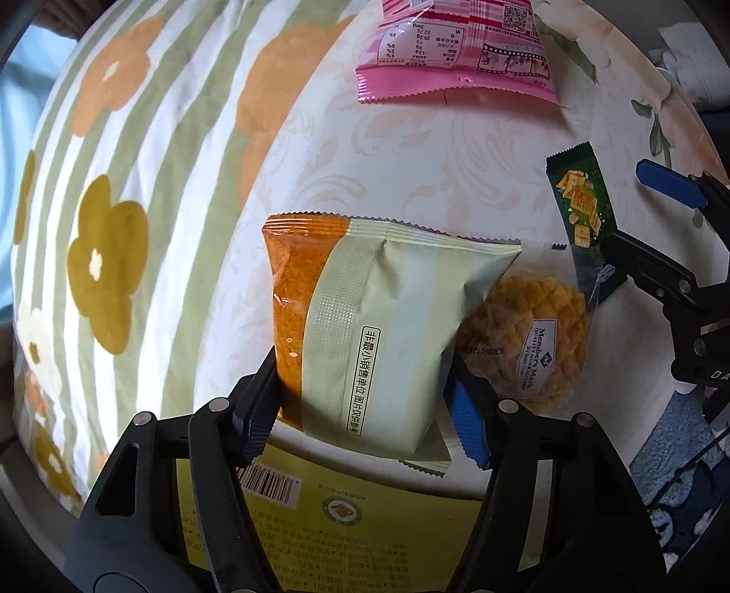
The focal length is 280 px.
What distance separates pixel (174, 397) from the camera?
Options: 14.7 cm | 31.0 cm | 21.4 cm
31.0 cm
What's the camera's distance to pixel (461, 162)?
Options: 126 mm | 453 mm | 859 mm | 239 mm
126 mm
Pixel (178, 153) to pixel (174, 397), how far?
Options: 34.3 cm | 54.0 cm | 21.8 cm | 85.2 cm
34.3 cm
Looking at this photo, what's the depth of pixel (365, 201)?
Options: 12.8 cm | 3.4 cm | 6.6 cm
12.8 cm
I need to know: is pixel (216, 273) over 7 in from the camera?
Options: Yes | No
Yes
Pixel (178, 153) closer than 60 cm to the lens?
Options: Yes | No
Yes
